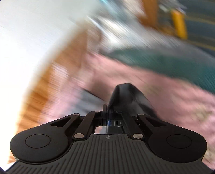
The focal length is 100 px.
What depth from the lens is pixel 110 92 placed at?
0.402 meters

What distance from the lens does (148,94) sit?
0.311 m

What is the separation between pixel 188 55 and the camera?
29.9 cm

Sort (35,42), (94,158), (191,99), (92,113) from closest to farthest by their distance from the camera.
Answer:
(94,158) < (92,113) < (191,99) < (35,42)

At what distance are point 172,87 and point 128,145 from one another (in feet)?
0.987

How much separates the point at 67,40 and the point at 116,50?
272mm

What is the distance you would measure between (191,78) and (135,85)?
0.214m

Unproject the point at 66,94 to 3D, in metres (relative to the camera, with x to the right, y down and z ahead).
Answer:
(-0.249, 0.064, 0.527)

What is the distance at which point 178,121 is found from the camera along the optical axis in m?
0.214

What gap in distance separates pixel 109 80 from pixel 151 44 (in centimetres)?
25.9

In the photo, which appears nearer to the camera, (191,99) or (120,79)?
(191,99)

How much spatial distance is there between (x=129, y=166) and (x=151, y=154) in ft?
0.044

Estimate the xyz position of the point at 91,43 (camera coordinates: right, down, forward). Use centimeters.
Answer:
(-10.4, -21.8, 50.7)

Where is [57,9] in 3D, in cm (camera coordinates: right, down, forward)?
(-27.5, -38.2, 35.0)

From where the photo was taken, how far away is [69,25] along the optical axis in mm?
431

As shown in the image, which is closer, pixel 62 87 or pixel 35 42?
pixel 35 42

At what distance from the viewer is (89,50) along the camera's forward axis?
0.517m

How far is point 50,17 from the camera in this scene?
34.9 cm

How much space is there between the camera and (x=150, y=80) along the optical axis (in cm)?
33.6

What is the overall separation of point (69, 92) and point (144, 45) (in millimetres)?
471

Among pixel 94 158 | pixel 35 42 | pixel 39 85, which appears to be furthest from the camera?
pixel 39 85

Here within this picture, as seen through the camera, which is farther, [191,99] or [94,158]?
[191,99]

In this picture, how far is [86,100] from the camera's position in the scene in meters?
0.448
